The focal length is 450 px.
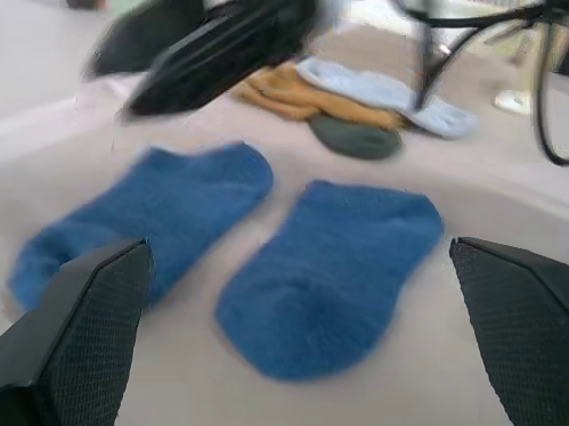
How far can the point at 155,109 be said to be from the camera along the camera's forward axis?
0.18 meters

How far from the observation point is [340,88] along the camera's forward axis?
17.01 inches

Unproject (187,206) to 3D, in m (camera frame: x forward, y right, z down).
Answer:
(0.265, -0.058, -0.004)

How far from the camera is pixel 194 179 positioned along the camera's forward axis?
0.29m

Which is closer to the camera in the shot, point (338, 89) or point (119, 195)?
point (119, 195)

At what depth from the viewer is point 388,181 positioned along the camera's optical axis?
0.33 meters

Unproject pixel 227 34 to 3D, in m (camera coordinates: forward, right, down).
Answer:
(0.176, -0.022, -0.071)

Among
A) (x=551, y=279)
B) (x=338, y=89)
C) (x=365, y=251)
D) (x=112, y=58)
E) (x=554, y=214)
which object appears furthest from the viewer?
(x=338, y=89)

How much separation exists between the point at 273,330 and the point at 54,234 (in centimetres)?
11.9

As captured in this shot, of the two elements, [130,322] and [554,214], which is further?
[554,214]

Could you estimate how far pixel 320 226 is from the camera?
0.868ft

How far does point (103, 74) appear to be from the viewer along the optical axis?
18.4 cm

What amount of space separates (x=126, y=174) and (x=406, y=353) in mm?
193

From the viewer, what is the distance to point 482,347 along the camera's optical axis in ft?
0.30

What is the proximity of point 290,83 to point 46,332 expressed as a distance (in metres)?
0.40

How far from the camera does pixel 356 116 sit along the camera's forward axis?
1.280 ft

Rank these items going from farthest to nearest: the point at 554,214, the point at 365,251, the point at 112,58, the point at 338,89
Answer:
the point at 338,89 > the point at 554,214 > the point at 365,251 > the point at 112,58

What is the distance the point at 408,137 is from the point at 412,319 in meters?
0.23

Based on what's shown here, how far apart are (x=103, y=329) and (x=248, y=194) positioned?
217 millimetres

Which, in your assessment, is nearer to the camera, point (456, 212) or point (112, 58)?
point (112, 58)

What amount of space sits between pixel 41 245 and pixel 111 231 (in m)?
0.03

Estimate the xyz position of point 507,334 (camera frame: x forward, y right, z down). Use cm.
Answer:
(8.3, 4.1, 2.2)

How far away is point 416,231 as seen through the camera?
0.899ft
